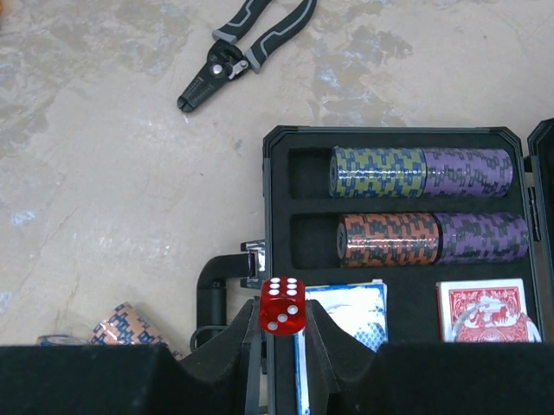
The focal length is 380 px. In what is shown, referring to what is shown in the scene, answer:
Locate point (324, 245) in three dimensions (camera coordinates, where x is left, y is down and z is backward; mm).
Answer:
(-38, 31, -297)

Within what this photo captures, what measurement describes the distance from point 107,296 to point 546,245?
352mm

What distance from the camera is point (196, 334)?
0.289m

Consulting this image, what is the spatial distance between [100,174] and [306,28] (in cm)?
23.6

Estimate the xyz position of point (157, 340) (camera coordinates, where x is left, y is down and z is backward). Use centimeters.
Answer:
(9.0, 10.0, -28.5)

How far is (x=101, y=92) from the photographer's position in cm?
34.6

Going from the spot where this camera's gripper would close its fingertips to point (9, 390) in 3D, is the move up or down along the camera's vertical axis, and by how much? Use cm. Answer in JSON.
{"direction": "up", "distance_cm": 2.3}

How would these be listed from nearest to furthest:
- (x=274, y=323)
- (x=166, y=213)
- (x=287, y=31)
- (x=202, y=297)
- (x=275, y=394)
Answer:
(x=274, y=323)
(x=275, y=394)
(x=202, y=297)
(x=166, y=213)
(x=287, y=31)

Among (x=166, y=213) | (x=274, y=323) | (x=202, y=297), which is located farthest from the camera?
(x=166, y=213)

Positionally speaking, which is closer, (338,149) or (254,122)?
(338,149)

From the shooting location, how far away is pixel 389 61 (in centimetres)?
36.3

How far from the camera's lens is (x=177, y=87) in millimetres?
350

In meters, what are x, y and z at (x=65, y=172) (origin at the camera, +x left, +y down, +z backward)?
(0.185, -0.031, -0.332)

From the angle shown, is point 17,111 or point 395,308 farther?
point 17,111

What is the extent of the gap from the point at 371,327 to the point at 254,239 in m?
0.125

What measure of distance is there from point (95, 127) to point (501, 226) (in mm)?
345

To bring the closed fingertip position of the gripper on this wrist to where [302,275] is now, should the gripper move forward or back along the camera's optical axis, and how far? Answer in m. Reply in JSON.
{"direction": "forward", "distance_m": 0.124}

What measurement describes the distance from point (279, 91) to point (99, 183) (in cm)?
18.1

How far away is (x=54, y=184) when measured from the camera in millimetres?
330

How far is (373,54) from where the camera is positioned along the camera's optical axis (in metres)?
0.363

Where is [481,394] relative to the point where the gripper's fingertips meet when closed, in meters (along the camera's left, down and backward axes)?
(-0.014, -0.022, 0.116)

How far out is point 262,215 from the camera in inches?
13.07

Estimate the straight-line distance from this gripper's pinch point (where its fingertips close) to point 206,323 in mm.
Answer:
167

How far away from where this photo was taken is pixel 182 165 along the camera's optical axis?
337 millimetres

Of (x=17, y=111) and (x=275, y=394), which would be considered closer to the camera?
(x=275, y=394)

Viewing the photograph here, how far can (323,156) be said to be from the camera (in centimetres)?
30.3

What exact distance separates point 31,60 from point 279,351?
13.27 inches
